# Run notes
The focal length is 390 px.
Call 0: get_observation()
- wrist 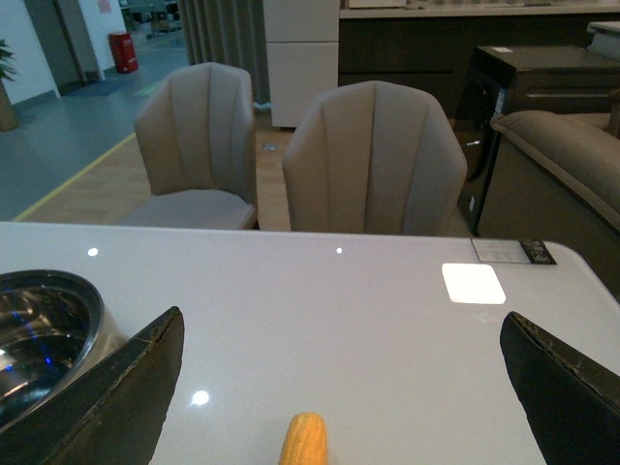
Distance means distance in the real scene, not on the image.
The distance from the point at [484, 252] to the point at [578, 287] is 16.0 cm.
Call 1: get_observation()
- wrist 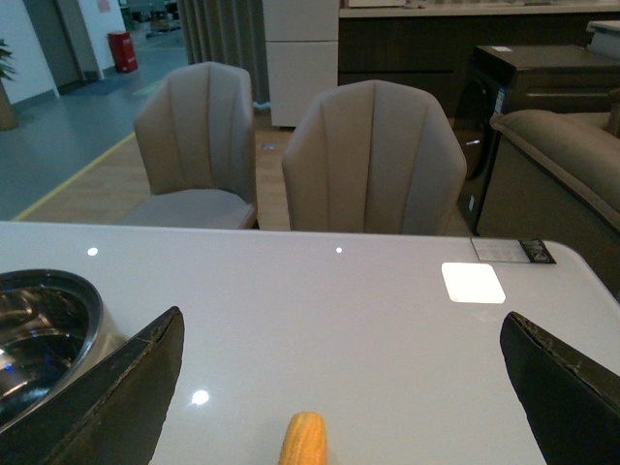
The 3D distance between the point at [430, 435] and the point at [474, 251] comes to 40.1 cm.
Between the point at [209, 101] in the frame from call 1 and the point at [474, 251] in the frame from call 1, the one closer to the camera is the point at [474, 251] in the frame from call 1.
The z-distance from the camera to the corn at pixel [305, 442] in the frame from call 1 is 36.4 cm.
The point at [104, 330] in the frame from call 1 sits 38.4 cm from the camera.
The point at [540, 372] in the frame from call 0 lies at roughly 8.5 cm from the camera.
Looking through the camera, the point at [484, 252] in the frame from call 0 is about 72.3 cm away.
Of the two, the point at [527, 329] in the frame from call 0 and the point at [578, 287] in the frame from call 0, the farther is the point at [578, 287] in the frame from call 0.
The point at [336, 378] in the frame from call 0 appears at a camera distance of 50.0 cm.
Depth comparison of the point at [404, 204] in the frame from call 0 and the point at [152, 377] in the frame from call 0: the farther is the point at [404, 204] in the frame from call 0.
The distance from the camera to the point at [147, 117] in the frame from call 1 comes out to 139.7 cm.
